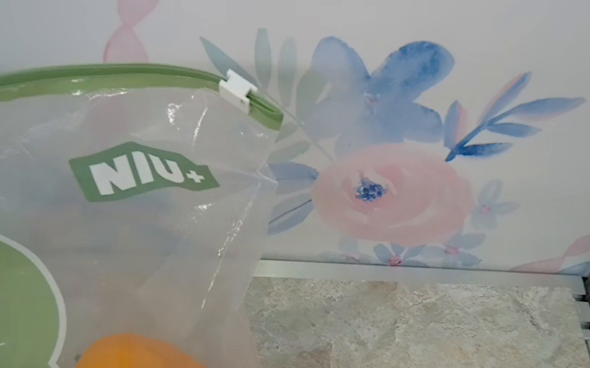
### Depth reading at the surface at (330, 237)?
Around 48.1 cm.

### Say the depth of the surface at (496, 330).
Around 44.0 cm.

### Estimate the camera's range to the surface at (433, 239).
Around 47.2 cm.

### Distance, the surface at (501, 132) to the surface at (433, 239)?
Around 13.3 cm.

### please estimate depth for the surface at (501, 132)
Around 37.7 cm.

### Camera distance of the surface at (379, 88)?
Around 36.3 cm.

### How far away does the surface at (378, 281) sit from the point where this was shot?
Around 48.0 cm.

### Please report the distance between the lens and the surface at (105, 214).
Around 24.0 cm.

